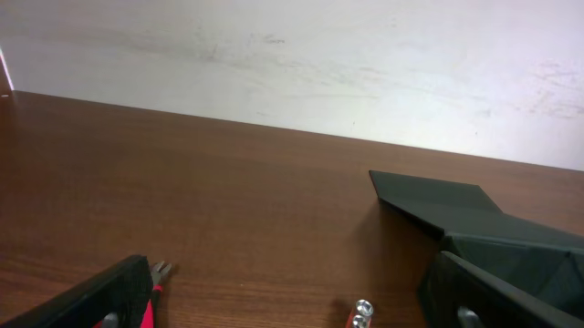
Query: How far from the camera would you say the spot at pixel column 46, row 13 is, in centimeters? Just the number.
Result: 51.9
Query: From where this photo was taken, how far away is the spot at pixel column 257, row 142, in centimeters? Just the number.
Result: 54.6
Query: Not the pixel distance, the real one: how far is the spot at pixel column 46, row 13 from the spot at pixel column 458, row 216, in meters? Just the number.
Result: 0.738
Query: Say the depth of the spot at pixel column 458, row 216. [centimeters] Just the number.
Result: 36.7
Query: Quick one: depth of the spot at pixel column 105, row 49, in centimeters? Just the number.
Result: 54.8
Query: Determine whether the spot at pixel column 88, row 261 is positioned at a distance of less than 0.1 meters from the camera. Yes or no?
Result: No
